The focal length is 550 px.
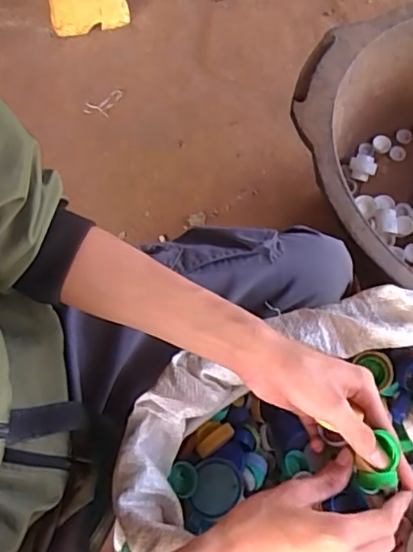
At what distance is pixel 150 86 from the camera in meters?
1.34

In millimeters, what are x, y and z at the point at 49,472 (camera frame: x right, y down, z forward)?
(-131, 160, 484)

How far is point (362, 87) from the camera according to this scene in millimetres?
845

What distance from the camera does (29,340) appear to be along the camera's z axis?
490mm

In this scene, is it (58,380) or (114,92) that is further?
(114,92)

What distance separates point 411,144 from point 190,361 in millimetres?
669

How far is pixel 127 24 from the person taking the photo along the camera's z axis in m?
1.41

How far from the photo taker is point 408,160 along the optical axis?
37.67 inches

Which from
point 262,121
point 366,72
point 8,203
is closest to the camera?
point 8,203

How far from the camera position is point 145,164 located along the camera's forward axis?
4.173ft

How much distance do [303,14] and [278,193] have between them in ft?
1.87

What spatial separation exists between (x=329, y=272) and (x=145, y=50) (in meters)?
1.02

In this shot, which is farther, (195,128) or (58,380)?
(195,128)

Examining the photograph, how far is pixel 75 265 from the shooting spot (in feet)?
1.49

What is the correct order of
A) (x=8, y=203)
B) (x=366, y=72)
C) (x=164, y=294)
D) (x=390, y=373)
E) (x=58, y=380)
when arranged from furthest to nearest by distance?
(x=366, y=72) → (x=390, y=373) → (x=58, y=380) → (x=164, y=294) → (x=8, y=203)

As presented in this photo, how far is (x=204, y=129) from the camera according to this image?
1.31 meters

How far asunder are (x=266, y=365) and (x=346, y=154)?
609mm

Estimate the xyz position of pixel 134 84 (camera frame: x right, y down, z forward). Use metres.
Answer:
(-0.181, -0.485, 1.331)

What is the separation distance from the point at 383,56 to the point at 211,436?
0.63m

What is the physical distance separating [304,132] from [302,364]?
1.268 feet

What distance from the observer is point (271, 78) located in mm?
1341

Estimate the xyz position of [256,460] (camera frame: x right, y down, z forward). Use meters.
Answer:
(0.051, 0.183, 0.589)

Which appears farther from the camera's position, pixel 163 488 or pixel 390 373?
pixel 390 373
